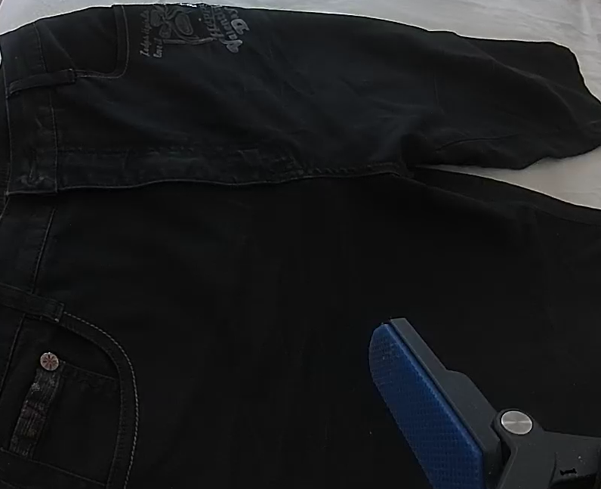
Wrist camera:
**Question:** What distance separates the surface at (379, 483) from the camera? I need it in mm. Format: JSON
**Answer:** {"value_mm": 231}

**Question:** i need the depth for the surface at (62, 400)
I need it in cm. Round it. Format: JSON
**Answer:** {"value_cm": 20}

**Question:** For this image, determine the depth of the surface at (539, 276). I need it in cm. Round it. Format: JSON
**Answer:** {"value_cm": 33}

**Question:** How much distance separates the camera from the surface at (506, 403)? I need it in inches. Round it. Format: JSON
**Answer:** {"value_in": 11}

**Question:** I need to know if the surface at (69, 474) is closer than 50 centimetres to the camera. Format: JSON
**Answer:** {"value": true}

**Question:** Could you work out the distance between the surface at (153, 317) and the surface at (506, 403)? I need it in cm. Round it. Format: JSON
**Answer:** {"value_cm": 23}

